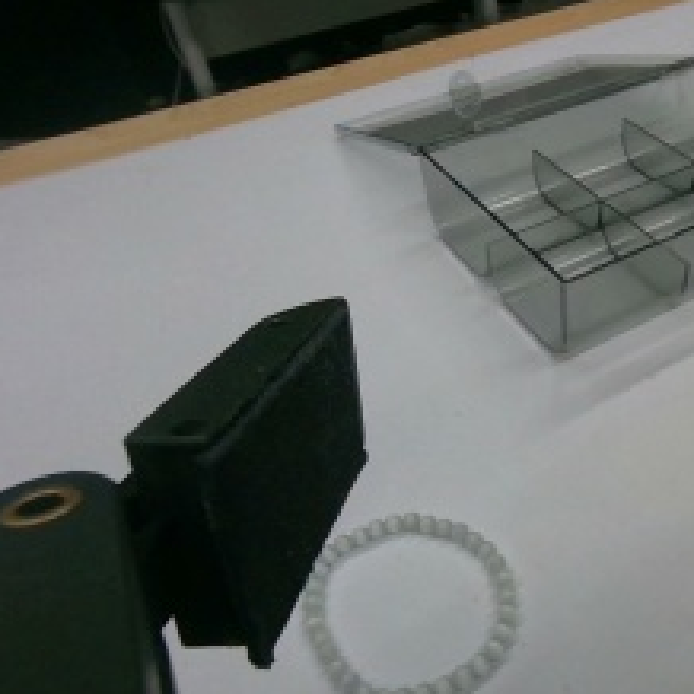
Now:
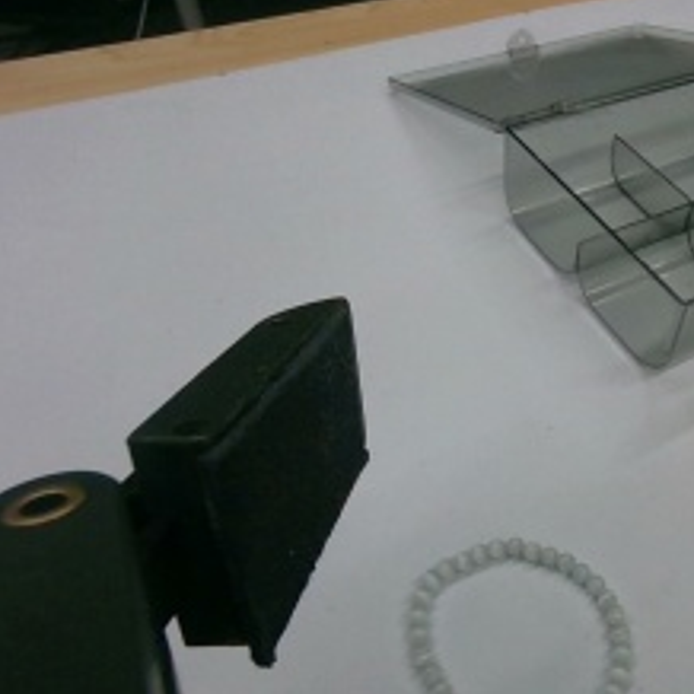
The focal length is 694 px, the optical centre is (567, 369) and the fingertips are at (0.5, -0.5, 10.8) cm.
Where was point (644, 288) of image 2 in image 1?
[544, 278]
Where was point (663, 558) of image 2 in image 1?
[558, 525]
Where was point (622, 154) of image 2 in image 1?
[542, 167]
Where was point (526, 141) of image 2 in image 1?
[439, 160]
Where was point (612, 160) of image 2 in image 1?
[535, 174]
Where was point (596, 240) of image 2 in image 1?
[502, 240]
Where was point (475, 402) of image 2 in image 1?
[389, 396]
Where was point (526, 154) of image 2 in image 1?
[439, 172]
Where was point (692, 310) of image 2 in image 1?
[574, 288]
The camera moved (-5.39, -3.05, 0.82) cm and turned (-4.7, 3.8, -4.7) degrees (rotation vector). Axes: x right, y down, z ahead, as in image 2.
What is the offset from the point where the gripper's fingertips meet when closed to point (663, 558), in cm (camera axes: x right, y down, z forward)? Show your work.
Same point in image 1: (558, 525)
Lens distortion: small
With the camera's turn undone = (558, 525) rotated by (4.7, -3.8, 4.7) degrees = (502, 464)
Shift in x = 502 - 663 = -161 px
Pixels from centre = 502 - 567 = -65 px
Depth = (focal length · move right - pixels from centre · move ahead) / shift = (694 · (-5.39) - (-65) · 0.82) / (-161) = (-3740.66 - (-53.3)) / (-161) = -3687.36 / (-161) = 22.9 cm
Right of the camera = (x - centre x) · depth / focal length = (663 - 567) · 22.9 / 694 = 3.2 cm
Down from the camera = (y - centre y) · depth / focal length = (558 - 369) · 22.9 / 694 = 6.2 cm
Offset = (right, down, depth) - fingertips = (3.2, 6.2, 22.9) - (0.5, -0.5, 10.8) = (2.7, 6.7, 12.1) cm
Between the fingers? no
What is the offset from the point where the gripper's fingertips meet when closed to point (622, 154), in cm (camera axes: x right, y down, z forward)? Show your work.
Same point in image 1: (542, 167)
Lens distortion: small
With the camera's turn undone = (542, 167) rotated by (4.7, -3.8, 4.7) degrees = (514, 99)
Shift in x = 514 - 622 = -108 px
Pixels from centre = 514 - 567 = -53 px
Depth = (focal length · move right - pixels from centre · move ahead) / shift = (694 · (-5.39) - (-53) · 0.82) / (-108) = (-3740.66 - (-43.46)) / (-108) = -3697.2 / (-108) = 34.2 cm
Right of the camera = (x - centre x) · depth / focal length = (622 - 567) · 34.2 / 694 = 2.7 cm
Down from the camera = (y - centre y) · depth / focal length = (154 - 369) · 34.2 / 694 = -10.6 cm
Offset = (right, down, depth) - fingertips = (2.7, -10.6, 34.2) - (0.5, -0.5, 10.8) = (2.2, -10.1, 23.4) cm
Between the fingers? no
